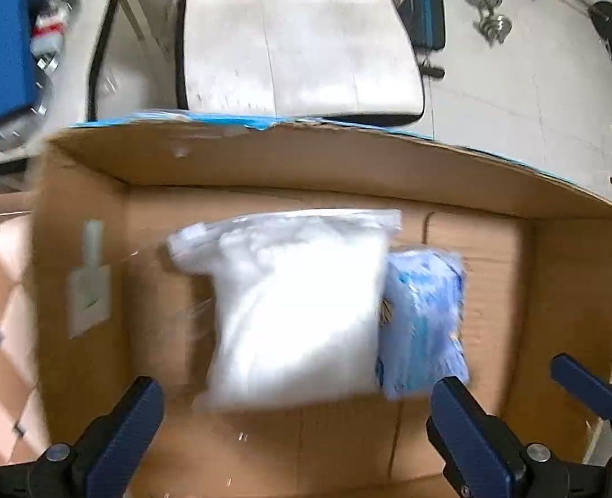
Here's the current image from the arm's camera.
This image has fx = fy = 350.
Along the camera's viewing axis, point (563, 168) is 1194 millimeters out.
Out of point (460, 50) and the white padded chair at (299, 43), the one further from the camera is point (460, 50).
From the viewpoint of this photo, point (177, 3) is 525 millimeters away.
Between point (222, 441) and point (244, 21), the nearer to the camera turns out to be point (222, 441).
